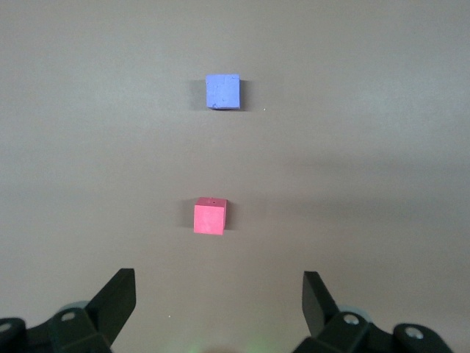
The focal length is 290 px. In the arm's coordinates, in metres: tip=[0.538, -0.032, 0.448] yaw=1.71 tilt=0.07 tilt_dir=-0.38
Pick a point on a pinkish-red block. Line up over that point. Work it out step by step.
Pinkish-red block: at (209, 209)
Spot straight below the gripper: (240, 177)
Gap right in the image ≈ -0.060 m
Gap up in the image ≈ -0.056 m
Image right, in the arm's axes = (cos(yaw), sin(yaw)) = (cos(1.71), sin(1.71)) = (-0.139, 0.990)
Image up, in the arm's axes = (-sin(yaw), cos(yaw)) = (-0.990, -0.139)
Move = gap right · image right + gap up · image up = -0.060 · (-0.139, 0.990) + (-0.056) · (-0.990, -0.139) = (0.064, -0.052) m
Goal = tip + move = (0.538, -0.032) + (0.064, -0.052) = (0.602, -0.084) m
Length of the move = √(0.064² + (-0.052)²) = 0.082 m
Already lined up (within 0.02 m)? 0.082 ≥ 0.02, so no
